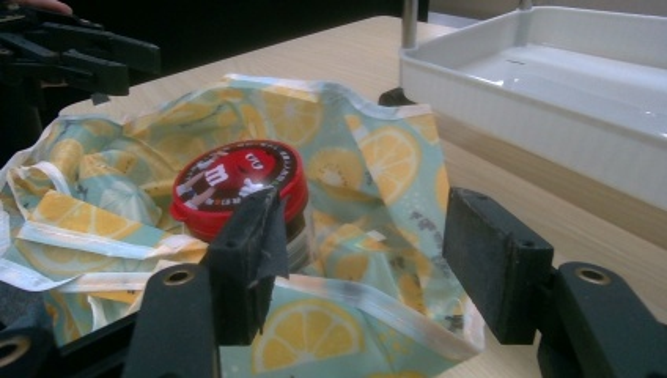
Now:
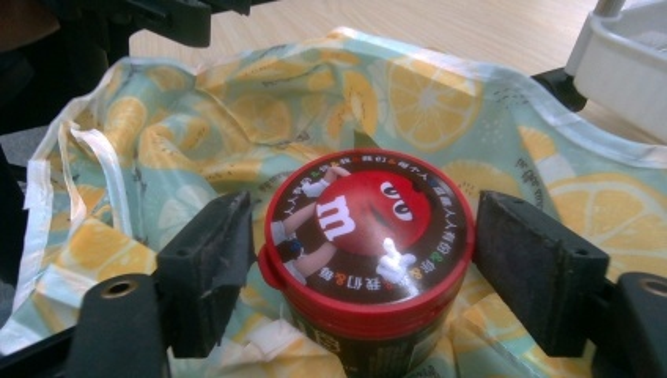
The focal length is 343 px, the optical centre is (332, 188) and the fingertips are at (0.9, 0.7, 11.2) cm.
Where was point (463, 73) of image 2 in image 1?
[306, 89]
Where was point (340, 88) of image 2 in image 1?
[242, 121]
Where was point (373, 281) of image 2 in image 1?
[237, 199]
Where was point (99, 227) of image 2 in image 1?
[57, 195]
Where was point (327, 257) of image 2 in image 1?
[210, 193]
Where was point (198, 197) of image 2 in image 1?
[128, 186]
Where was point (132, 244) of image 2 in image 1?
[80, 203]
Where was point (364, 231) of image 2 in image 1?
[233, 177]
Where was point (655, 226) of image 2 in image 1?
[402, 147]
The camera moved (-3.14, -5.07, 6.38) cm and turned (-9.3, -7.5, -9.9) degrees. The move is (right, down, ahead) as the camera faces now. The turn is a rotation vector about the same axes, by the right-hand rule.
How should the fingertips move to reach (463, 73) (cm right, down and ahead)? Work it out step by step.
In image 1: (306, 89)
Lens distortion: small
Corrected for the turn = (306, 89) rotated by (9.3, 7.5, 9.9) degrees = (374, 26)
Parallax in x = 374 − 463 = -89 px
Pixels from centre = 374 − 332 = 42 px
Depth = (focal length × move right − pixels from centre × move ahead) ÷ parallax = (343 × (-3.14) − 42 × 6.38) ÷ (-89) = (-1077.02 − 267.96) ÷ (-89) = -1344.98 ÷ (-89) = 15.1 cm
Right of the camera = (x − centre x) × depth ÷ focal length = (463 − 332) × 15.1 ÷ 343 = 5.8 cm
Down from the camera = (y − centre y) × depth ÷ focal length = (73 − 188) × 15.1 ÷ 343 = -5.1 cm
From the fingertips = (right, down, depth) − fingertips = (5.8, -5.1, 15.1) − (0.9, 0.7, 11.2) = (4.9, -5.8, 3.9) cm
Between the fingers? no
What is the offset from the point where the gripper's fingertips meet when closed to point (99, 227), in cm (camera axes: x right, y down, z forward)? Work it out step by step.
In image 1: (57, 195)
Lens distortion: small
Corrected for the turn = (57, 195) rotated by (9.3, 7.5, 9.9) degrees = (127, 100)
Parallax in y = 100 − 227 = -127 px
Pixels from centre = 100 − 188 = -88 px
Depth = (focal length × move down − pixels from centre × move ahead) ÷ parallax = (343 × (-5.07) − (-88) × 6.38) ÷ (-127) = (-1739.01 − (-561.44)) ÷ (-127) = -1177.57 ÷ (-127) = 9.3 cm
Right of the camera = (x − centre x) × depth ÷ focal length = (99 − 332) × 9.3 ÷ 343 = -6.3 cm
Down from the camera = (y − centre y) × depth ÷ focal length = (227 − 188) × 9.3 ÷ 343 = 1.1 cm
From the fingertips = (right, down, depth) − fingertips = (-6.3, 1.1, 9.3) − (0.9, 0.7, 11.2) = (-7.2, 0.4, -1.9) cm
Between the fingers? no
